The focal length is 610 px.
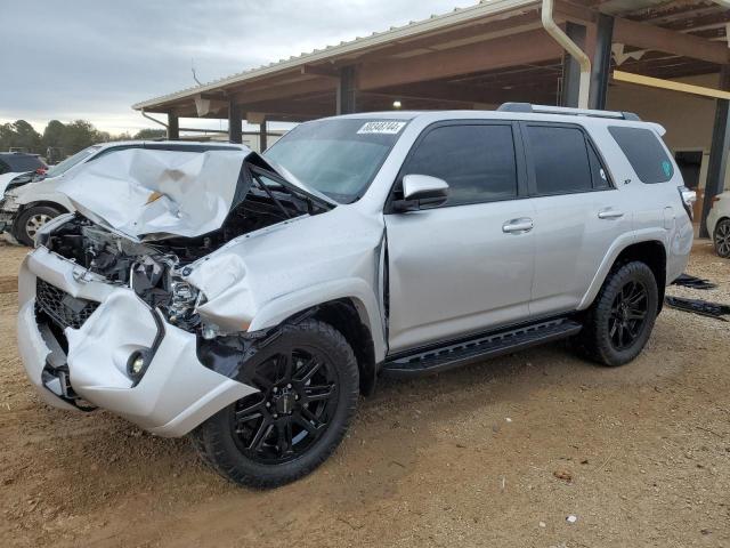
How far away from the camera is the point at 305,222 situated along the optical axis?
311cm

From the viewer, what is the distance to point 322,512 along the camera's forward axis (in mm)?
2928

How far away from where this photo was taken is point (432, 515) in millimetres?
2918

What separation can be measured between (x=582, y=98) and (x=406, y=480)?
7.21 m

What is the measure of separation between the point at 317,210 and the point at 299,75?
12285 mm

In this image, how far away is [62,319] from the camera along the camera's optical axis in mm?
3223

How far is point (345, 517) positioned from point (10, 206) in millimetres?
10063

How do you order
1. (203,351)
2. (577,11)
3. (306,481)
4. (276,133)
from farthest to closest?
(276,133), (577,11), (306,481), (203,351)

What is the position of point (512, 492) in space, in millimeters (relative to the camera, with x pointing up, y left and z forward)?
(-1125, -761, 3135)

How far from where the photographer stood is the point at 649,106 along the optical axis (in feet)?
54.8

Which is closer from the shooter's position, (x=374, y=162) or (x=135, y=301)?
(x=135, y=301)

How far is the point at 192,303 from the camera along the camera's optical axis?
8.80ft

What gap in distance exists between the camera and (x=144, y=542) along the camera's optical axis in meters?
2.68

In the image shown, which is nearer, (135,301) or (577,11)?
(135,301)

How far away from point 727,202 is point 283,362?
10173 millimetres

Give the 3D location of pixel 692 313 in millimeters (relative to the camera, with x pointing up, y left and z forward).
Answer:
(-432, -3602, 6684)

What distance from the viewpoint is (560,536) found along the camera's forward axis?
2787 millimetres

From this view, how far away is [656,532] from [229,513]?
2004 millimetres

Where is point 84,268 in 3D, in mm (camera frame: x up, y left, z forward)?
(27, 1485, 3227)

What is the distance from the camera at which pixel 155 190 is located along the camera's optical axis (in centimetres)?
303

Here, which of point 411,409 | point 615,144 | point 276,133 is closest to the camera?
point 411,409

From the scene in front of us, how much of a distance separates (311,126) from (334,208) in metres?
1.50
